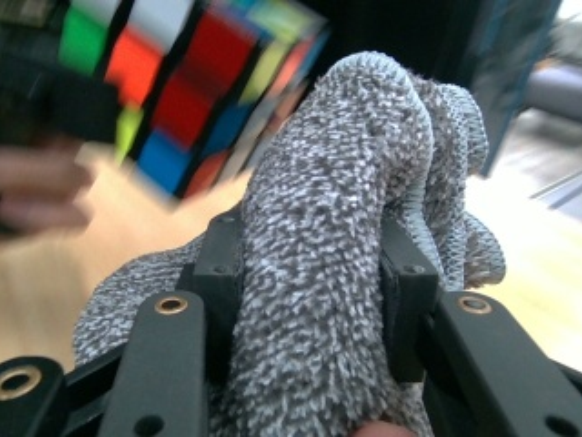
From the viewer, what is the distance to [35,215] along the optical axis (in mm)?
182

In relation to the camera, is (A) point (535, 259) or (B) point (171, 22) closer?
(B) point (171, 22)

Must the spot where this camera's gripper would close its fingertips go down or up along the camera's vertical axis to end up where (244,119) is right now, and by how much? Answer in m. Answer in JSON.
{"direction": "up", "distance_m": 0.035}

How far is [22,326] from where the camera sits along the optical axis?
0.773 ft

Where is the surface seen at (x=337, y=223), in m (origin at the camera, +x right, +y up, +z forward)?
(0.009, -0.001, 0.079)

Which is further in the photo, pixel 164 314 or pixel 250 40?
pixel 250 40

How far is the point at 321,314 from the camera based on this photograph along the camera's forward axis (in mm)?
71

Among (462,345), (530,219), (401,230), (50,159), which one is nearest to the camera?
(462,345)

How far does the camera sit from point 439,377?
0.070 metres

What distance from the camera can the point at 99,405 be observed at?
6.1cm

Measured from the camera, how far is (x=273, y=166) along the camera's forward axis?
0.295 feet

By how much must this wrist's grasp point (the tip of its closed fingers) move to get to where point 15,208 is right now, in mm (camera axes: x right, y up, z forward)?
(-131, 11, 64)

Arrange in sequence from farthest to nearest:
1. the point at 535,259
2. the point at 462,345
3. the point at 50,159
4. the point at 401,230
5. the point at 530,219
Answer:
1. the point at 530,219
2. the point at 535,259
3. the point at 50,159
4. the point at 401,230
5. the point at 462,345

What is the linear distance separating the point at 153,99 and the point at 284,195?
0.048 metres

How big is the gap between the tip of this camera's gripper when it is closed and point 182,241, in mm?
239

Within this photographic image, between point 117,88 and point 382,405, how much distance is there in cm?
9.7

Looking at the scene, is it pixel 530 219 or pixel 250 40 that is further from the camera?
pixel 530 219

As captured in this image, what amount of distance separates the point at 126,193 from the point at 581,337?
0.400 meters

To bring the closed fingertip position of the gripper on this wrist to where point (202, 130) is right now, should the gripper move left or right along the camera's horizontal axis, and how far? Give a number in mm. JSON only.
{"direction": "left", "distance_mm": 25}

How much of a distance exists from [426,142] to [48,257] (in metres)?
0.299

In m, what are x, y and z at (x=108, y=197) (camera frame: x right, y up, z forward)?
(-0.179, 0.020, 0.375)

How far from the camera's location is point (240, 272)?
7.7 centimetres

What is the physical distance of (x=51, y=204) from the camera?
18.7 centimetres

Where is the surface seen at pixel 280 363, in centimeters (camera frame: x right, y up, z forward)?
(-0.2, -2.5, 6.7)

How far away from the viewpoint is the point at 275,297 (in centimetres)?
7.2

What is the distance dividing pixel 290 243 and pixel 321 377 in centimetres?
2.5
